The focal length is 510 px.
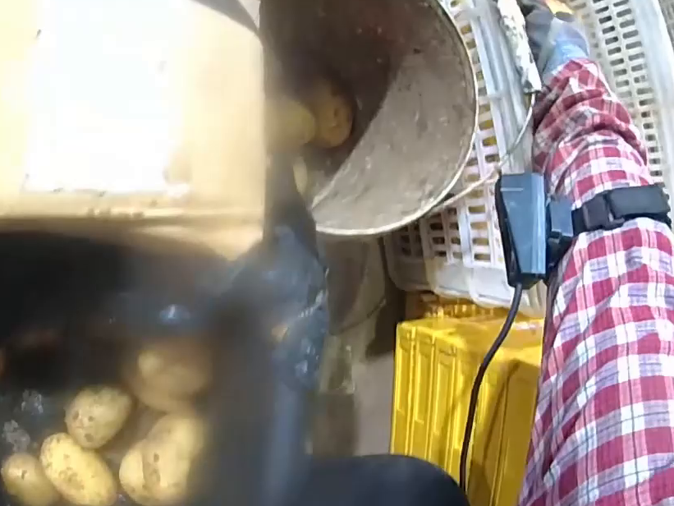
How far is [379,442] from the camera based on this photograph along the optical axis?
698 millimetres

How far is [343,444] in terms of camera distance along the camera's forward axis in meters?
0.67

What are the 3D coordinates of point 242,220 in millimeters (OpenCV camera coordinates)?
(-50, -18, 269)

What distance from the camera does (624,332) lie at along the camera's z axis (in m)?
0.23

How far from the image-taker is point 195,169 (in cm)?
25.4

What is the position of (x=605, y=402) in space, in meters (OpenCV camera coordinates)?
(0.129, 0.066, 0.207)

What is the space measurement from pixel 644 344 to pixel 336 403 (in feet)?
1.63

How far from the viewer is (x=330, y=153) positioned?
2.066ft

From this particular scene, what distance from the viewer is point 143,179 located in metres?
0.24

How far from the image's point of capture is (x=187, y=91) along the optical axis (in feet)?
0.82

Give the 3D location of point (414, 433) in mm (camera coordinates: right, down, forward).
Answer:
(97, 210, 568)

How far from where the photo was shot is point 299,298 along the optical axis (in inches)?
10.90

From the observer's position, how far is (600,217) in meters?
0.28

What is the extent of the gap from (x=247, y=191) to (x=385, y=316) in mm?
469
